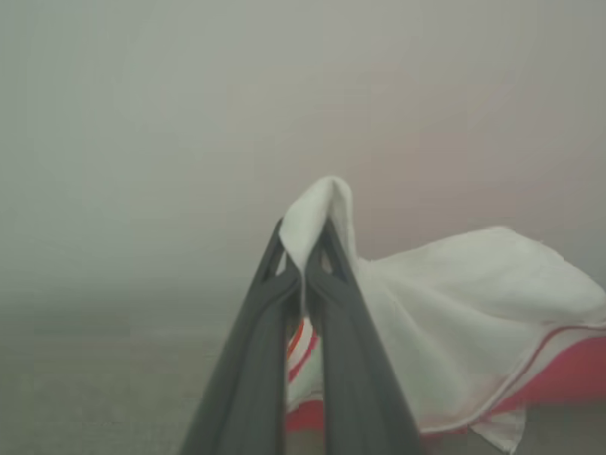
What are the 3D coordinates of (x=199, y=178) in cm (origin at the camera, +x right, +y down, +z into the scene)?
(-11.0, -5.3, 39.7)

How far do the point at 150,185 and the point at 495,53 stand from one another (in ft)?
1.208

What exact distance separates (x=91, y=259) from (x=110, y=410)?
0.823 feet

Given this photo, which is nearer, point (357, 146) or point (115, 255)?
point (357, 146)

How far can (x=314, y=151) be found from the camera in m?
0.375

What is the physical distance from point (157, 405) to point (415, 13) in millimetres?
359

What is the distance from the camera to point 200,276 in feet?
1.505

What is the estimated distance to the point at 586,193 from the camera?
396 mm

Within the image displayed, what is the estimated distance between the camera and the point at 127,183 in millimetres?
403

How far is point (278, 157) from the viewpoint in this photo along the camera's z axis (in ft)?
1.246

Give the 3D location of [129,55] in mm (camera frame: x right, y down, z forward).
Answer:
(-157, -155, 327)

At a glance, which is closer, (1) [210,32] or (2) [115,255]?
(1) [210,32]

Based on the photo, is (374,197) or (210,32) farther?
(374,197)

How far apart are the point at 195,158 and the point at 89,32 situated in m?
0.143

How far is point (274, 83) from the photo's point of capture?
33.7cm

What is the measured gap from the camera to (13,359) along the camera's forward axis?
0.918 feet

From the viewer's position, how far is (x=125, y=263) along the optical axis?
0.453 meters
